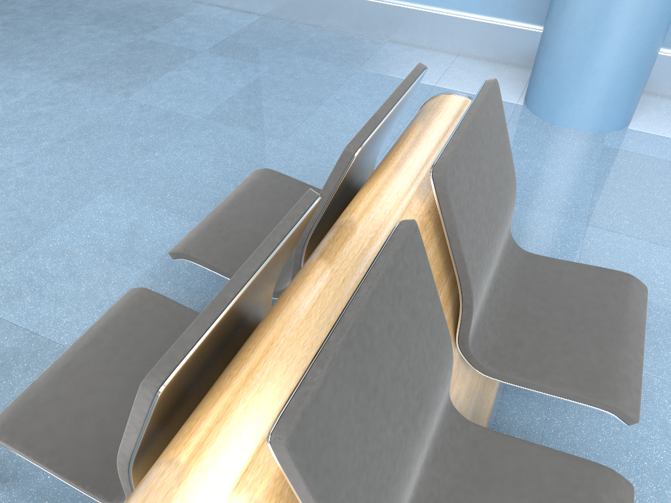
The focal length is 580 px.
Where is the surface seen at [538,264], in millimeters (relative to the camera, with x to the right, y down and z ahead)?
(597, 38, 1711)

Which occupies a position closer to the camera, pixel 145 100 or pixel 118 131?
pixel 118 131

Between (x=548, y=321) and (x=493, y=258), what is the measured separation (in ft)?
0.79

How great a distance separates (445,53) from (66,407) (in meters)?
3.33

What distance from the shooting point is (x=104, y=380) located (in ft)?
4.36

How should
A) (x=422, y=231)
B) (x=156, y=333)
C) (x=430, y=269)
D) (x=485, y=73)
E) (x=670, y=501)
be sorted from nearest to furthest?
(x=430, y=269)
(x=422, y=231)
(x=156, y=333)
(x=670, y=501)
(x=485, y=73)

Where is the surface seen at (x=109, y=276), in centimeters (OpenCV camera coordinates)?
(-84, 9, 216)

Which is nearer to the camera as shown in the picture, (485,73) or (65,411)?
(65,411)

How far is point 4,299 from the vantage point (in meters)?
2.05

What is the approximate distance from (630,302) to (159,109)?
2.51 metres

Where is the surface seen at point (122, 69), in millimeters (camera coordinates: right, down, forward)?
(-1280, -1098, 3498)

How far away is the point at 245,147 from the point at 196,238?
4.13 ft

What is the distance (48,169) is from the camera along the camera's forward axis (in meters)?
2.67

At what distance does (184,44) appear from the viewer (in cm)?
380

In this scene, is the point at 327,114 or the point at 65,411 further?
the point at 327,114

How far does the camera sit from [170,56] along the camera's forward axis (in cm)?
366

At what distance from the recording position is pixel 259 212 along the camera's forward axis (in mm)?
1823

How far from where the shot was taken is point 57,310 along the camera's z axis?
202cm

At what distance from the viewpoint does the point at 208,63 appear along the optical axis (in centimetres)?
359

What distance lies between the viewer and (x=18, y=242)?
228 centimetres

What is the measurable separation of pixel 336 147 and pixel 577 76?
128 centimetres

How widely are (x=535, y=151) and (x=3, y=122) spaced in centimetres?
271

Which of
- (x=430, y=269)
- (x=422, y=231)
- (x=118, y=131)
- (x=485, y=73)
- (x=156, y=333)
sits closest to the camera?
(x=430, y=269)
